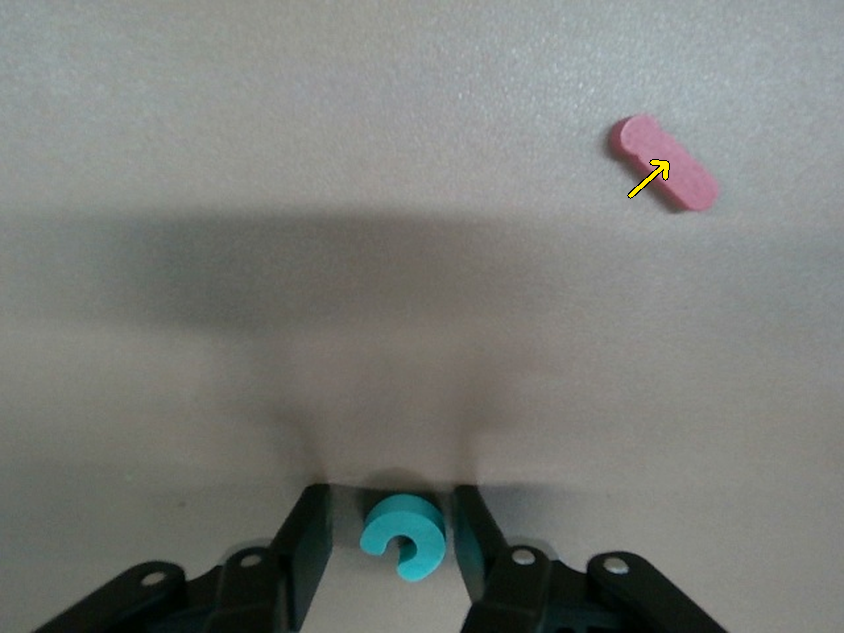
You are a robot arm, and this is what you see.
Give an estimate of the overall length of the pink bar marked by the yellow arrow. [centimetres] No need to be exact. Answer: End to end, the pink bar marked by the yellow arrow spans about 3 cm.
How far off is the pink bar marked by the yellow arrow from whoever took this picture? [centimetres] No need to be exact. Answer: The range from the camera to the pink bar marked by the yellow arrow is 12 cm.
